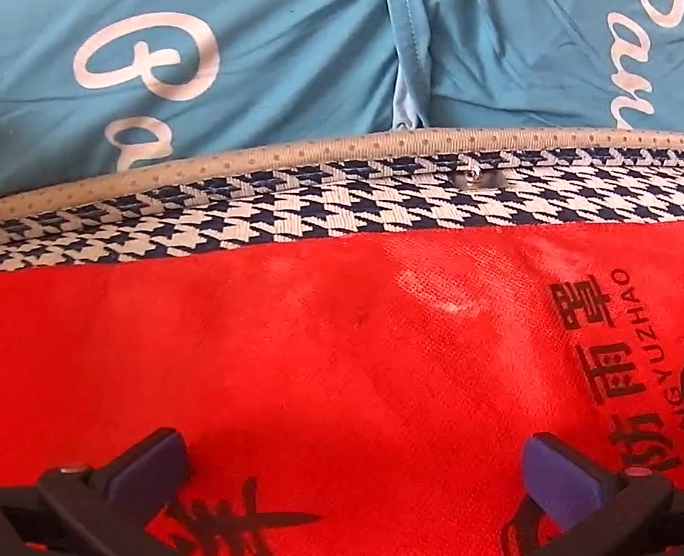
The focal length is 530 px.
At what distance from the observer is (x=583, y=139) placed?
285 millimetres

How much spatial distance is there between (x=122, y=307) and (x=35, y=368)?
4.1cm

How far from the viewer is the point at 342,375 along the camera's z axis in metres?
0.168

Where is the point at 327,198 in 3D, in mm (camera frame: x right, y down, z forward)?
(-8, -40, 265)

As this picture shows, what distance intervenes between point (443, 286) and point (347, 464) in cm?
7.9

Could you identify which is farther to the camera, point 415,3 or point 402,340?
point 415,3

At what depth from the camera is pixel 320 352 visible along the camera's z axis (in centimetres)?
17.4

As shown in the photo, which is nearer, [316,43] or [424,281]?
[424,281]

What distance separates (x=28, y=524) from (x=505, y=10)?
321 millimetres

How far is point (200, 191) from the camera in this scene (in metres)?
0.272

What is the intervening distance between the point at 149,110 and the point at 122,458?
8.69 inches

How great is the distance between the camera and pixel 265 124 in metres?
0.283

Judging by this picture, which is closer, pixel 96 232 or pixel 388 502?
pixel 388 502

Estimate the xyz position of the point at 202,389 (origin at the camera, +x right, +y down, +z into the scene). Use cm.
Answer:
(-4.6, 3.6, 16.5)

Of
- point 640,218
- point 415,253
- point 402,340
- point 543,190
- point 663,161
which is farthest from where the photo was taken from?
point 663,161

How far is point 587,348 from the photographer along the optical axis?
6.91 inches

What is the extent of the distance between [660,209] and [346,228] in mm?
176

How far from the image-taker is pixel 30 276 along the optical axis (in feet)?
0.640

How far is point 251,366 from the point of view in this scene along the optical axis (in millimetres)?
171

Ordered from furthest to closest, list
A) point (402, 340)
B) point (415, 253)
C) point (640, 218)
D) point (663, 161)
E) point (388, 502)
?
point (663, 161) > point (640, 218) > point (415, 253) > point (402, 340) > point (388, 502)

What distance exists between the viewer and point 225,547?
12.8 centimetres

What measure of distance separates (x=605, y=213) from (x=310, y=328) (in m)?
0.171

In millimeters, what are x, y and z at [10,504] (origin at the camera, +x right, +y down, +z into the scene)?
(-62, 40, 77)
